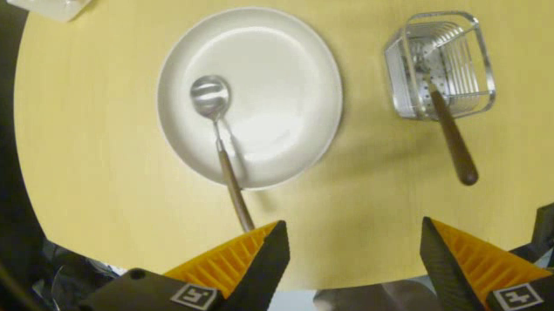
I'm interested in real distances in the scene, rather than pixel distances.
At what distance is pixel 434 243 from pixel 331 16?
11.77 inches

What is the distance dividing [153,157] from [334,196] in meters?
0.24

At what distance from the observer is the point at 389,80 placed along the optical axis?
27.7 centimetres

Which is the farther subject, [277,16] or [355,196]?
[355,196]

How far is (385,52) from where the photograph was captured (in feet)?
0.87

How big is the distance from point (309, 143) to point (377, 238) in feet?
0.52

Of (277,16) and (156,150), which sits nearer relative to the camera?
(277,16)

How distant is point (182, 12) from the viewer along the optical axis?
32.5cm

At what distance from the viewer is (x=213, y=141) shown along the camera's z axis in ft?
1.09

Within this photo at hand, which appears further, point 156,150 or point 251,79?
point 156,150

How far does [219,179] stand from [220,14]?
0.21 m

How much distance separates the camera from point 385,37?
288mm

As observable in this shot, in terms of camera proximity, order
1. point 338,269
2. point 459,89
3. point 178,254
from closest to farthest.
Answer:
point 459,89 → point 338,269 → point 178,254

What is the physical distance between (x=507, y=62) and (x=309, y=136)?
283mm

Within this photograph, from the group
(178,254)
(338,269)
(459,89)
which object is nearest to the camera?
(459,89)

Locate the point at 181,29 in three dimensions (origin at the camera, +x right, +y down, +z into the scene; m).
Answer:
(-0.137, -0.177, 0.328)

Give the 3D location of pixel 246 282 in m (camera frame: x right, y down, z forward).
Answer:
(-0.015, 0.056, 0.101)

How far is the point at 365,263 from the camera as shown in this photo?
33.2 centimetres

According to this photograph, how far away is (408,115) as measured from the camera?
0.861 ft

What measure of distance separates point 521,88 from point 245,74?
35.6 centimetres

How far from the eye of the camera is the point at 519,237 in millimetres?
295

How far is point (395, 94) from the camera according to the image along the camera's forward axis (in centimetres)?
26.9

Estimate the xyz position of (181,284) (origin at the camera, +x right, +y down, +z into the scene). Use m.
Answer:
(-0.038, 0.053, 0.089)
